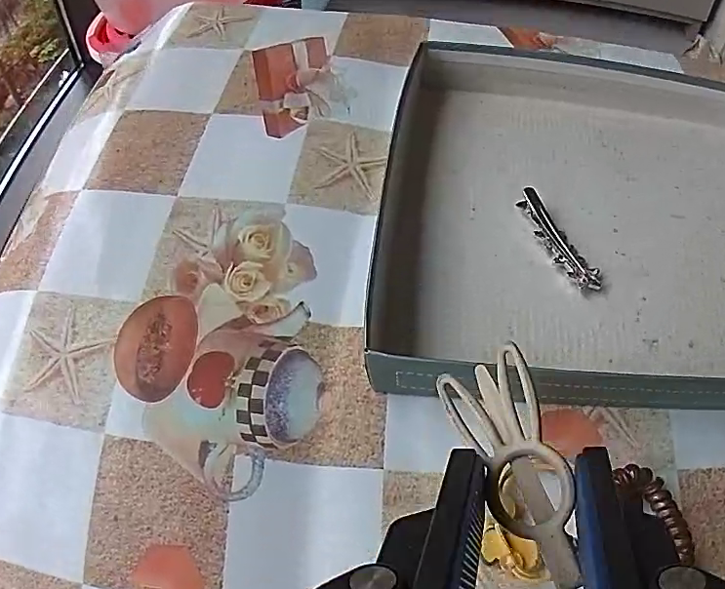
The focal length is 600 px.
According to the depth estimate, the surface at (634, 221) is 296 mm from the camera.
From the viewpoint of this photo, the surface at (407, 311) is 278 mm away.
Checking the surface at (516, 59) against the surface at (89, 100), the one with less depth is the surface at (516, 59).
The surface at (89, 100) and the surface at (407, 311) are 290 mm apart.
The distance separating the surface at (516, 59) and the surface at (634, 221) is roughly 125 mm.
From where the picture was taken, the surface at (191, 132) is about 347 mm away.
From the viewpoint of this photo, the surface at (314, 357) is 271 mm away.
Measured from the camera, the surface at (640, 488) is 216 mm away.
